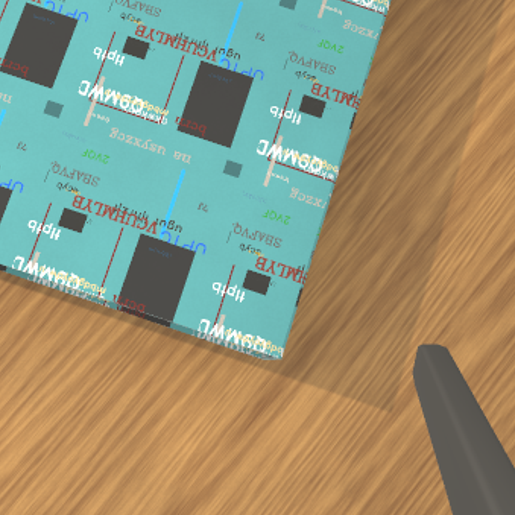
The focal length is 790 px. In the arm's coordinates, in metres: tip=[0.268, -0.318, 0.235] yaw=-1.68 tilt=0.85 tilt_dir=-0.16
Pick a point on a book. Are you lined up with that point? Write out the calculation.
Book: at (134, 79)
Where the gripper would land, going straight down: (168, 370)
Gap right in the picture ~ -0.007 m
Gap up in the picture ~ 0.096 m
Picture right, in the arm's axes = (cos(yaw), sin(yaw)) = (cos(-1.68), sin(-1.68)) = (-0.109, -0.994)
Picture up, in the arm's axes = (-sin(yaw), cos(yaw)) = (0.994, -0.109)
Move = gap right * picture right + gap up * picture up = -0.007 * (-0.109, -0.994) + 0.096 * (0.994, -0.109) = (0.096, -0.004) m
Goal = tip + move = (0.268, -0.318) + (0.096, -0.004) = (0.364, -0.322) m
Length of the move = sqrt(0.096**2 + (-0.004)**2) = 0.096 m
Lined up (within 0.02 m)? 0.096 >= 0.02, so no
